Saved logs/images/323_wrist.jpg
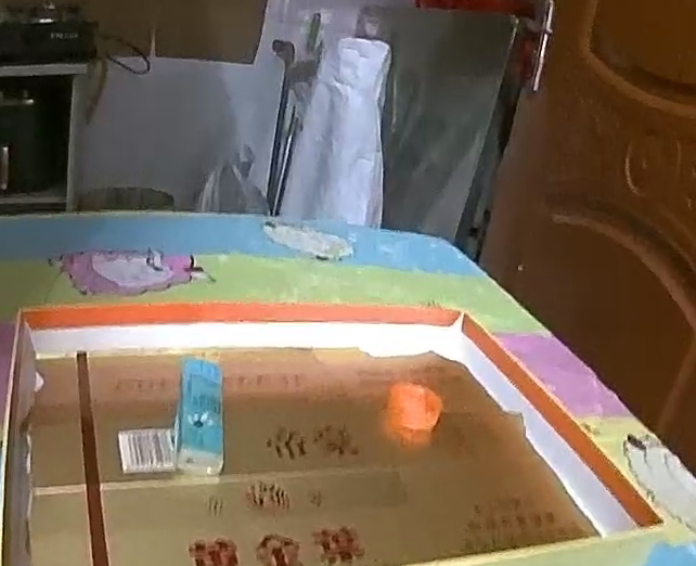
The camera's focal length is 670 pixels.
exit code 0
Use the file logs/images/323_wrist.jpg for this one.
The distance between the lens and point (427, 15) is 2.159 meters.
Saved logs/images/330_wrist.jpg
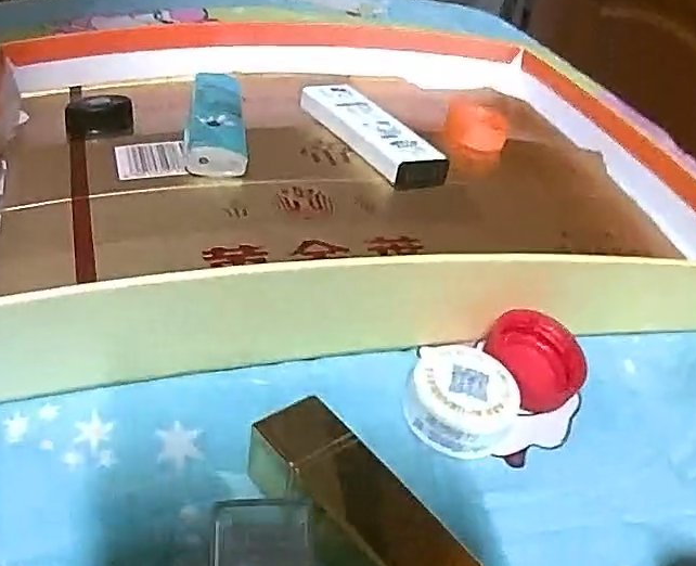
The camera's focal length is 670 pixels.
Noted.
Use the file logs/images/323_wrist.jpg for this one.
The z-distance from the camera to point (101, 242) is 0.582 meters.
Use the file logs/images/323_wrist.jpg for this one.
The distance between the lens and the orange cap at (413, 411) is 0.364 meters.
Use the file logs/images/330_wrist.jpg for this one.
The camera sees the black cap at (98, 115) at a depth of 0.266 meters.
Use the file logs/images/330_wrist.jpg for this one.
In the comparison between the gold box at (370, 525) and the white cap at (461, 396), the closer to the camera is the gold box.
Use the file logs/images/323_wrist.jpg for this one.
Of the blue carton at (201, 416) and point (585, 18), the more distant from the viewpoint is point (585, 18).
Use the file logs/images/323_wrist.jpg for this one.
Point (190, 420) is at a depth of 0.307 meters.
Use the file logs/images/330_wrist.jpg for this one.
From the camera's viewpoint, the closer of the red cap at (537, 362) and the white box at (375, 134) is the red cap.
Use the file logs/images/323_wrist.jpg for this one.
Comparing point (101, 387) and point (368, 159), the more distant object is point (368, 159).
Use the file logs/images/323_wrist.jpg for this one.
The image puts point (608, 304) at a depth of 0.922 meters.
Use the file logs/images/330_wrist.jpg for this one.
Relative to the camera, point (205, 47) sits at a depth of 0.337 meters.
